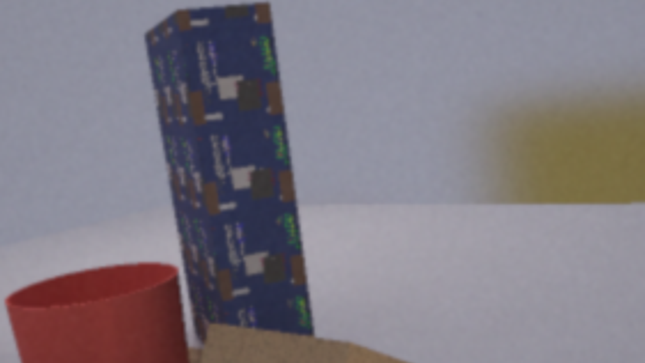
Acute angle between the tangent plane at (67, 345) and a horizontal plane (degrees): 87 degrees
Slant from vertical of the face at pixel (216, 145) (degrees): 0 degrees
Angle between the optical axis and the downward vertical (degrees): 83 degrees
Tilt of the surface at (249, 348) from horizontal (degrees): 59 degrees
